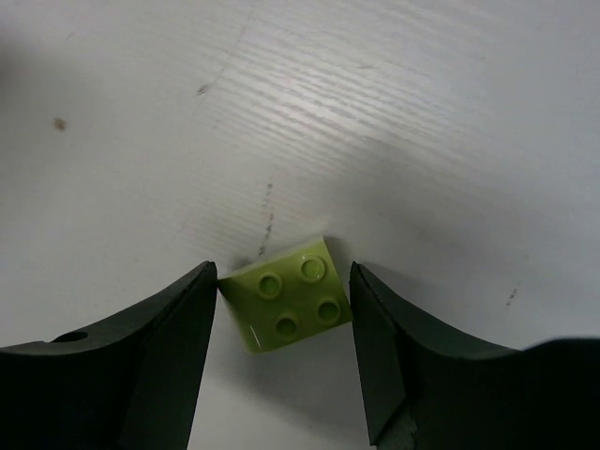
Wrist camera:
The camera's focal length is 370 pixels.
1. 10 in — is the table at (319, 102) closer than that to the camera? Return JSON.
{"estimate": true}
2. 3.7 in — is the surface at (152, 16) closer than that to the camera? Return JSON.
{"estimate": false}
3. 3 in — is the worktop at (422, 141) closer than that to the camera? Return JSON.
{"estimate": false}
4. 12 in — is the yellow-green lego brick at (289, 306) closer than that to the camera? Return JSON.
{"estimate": true}
